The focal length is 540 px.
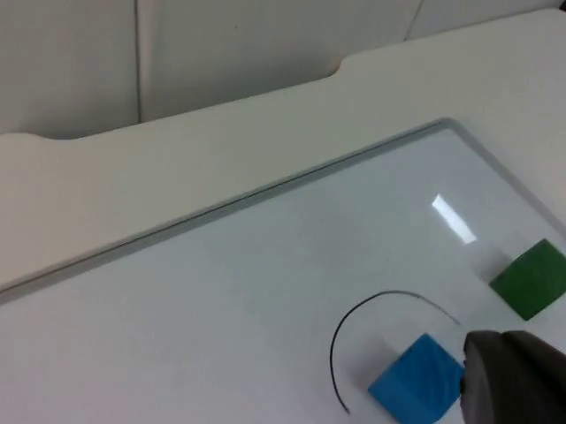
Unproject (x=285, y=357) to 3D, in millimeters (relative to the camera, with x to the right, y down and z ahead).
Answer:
(-1, 112, 448)

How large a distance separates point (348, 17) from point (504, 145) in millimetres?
254

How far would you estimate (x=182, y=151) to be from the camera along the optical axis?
567 mm

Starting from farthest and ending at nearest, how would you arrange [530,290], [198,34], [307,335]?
[198,34]
[530,290]
[307,335]

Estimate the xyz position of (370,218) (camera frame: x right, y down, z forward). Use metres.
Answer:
(0.087, -0.003, 0.558)

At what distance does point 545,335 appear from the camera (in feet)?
1.687

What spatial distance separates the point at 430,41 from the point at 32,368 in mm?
667

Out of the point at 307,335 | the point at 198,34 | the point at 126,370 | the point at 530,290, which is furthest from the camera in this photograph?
the point at 198,34

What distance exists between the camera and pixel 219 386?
42.4 centimetres

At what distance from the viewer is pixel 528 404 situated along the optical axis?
0.284 feet

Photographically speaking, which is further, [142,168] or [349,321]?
[142,168]

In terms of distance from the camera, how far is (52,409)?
15.45 inches

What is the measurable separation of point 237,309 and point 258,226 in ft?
0.303

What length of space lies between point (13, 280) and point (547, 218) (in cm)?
54.3

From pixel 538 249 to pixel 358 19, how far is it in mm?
376

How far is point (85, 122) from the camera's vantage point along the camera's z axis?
23.09 inches

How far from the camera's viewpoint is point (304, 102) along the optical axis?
2.146 feet

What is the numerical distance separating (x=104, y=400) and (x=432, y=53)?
0.625 metres

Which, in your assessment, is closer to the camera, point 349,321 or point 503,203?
point 349,321

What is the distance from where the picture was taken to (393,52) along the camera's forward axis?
2.481 ft

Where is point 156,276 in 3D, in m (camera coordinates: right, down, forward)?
(-0.112, 0.048, 0.469)

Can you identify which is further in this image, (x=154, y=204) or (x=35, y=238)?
(x=154, y=204)

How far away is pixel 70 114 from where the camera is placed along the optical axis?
1.864 ft
